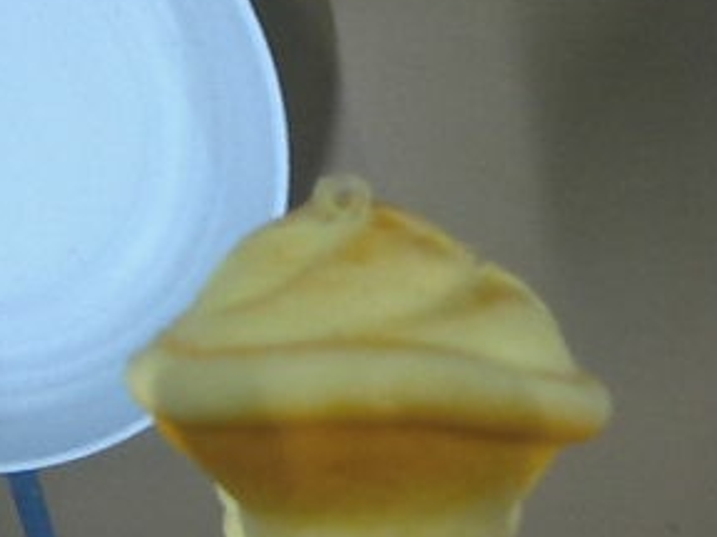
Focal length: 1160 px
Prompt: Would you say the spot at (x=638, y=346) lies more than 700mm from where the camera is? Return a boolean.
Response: false

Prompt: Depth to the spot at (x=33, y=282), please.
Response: 336mm

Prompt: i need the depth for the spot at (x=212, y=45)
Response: 296mm

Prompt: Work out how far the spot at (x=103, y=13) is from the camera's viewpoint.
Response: 300mm

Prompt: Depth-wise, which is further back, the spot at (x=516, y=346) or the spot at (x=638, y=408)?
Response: the spot at (x=638, y=408)

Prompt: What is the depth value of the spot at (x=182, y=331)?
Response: 137mm

